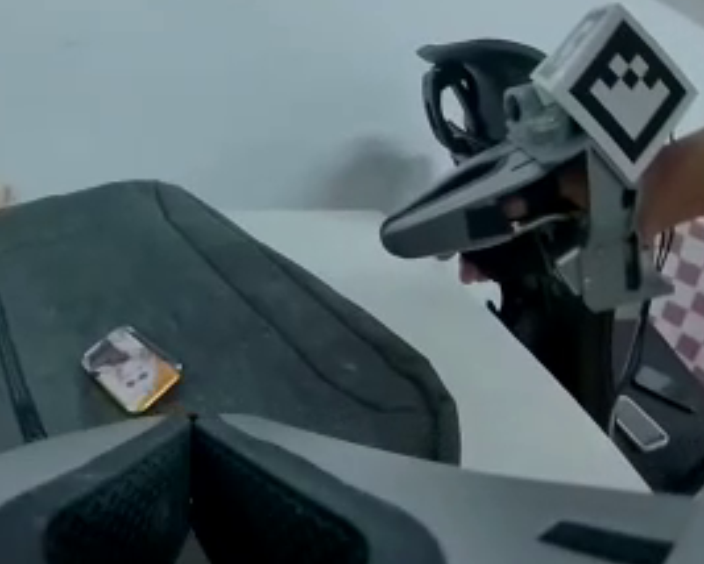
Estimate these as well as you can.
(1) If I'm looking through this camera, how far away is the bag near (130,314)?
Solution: 10.3 in
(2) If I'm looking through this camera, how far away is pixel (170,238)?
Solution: 12.6 in
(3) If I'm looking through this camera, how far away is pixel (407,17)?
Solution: 29.4 in
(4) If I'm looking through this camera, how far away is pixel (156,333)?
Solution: 10.1 in
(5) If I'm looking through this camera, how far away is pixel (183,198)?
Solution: 14.9 in
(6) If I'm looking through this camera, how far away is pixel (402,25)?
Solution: 29.5 in
